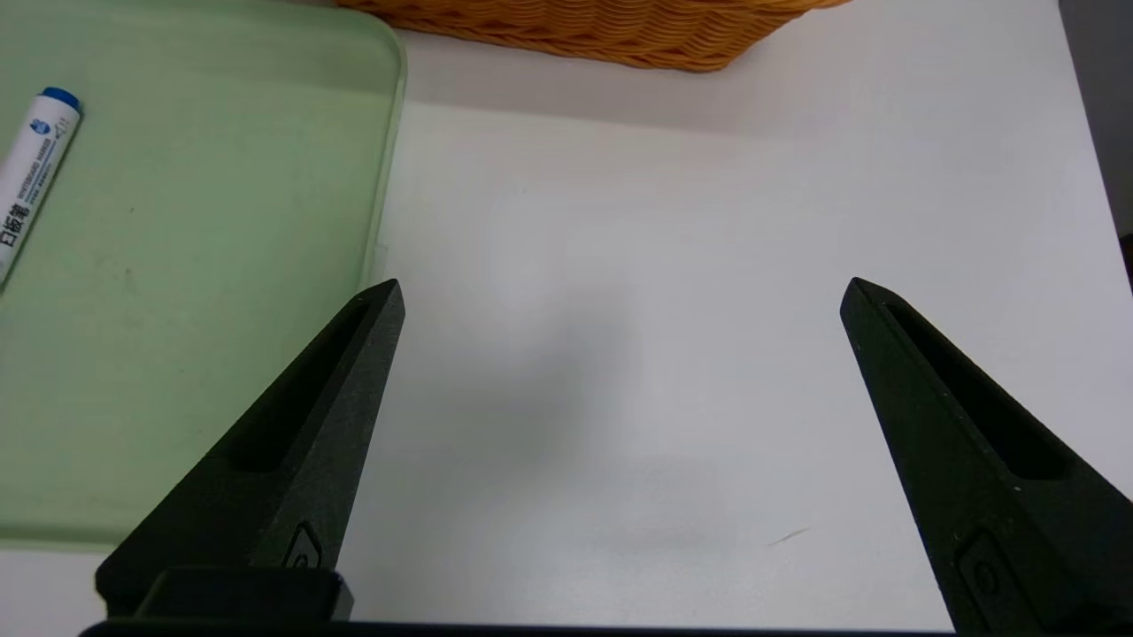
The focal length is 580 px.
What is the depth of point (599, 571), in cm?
24.2
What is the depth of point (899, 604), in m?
0.250
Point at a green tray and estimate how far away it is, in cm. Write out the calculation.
Position in the image: (195, 262)
Endpoints: (11, 272), (369, 272)
Size in pixels = 369 - 11 = 358 px
Real size ≈ 15.5 cm
Distance from the camera = focal length × real size / size in pixels = 580 × 15.5 / 358 = 25.1 cm
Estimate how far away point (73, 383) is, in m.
0.242
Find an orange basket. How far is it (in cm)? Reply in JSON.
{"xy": [651, 34], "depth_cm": 29.2}
